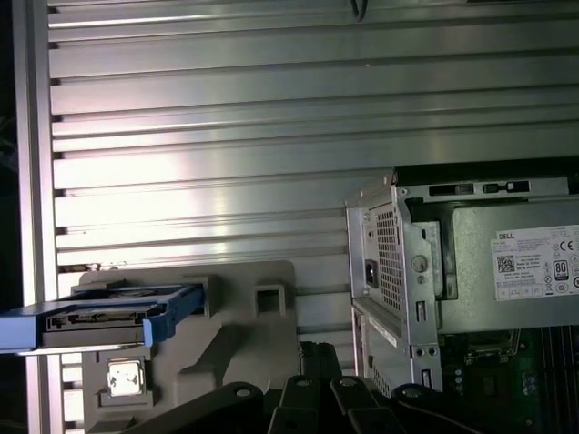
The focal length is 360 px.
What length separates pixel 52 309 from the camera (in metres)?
0.226

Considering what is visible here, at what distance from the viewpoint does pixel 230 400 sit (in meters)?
0.098

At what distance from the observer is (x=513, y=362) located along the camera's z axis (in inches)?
13.85

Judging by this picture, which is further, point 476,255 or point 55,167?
point 55,167

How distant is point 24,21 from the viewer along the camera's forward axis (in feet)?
1.264

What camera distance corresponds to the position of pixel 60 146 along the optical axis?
0.378 metres

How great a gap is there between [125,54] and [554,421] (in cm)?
57.7

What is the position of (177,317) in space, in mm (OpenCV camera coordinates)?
(-79, 70, 251)

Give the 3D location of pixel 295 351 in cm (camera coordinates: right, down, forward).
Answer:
(0.6, 13.7, 36.3)

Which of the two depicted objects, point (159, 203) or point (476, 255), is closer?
point (476, 255)

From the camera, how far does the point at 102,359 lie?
1.145 feet

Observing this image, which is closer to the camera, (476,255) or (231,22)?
(476,255)

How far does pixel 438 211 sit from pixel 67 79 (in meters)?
0.394

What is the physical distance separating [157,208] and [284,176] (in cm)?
13.7

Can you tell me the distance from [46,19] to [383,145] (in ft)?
1.265

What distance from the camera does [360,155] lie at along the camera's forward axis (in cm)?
38.3

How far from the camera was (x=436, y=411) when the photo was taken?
97 millimetres

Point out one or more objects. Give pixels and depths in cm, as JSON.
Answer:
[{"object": "disk", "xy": [96, 317], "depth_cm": 21.8}, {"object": "holder", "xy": [245, 307], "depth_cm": 36.5}]
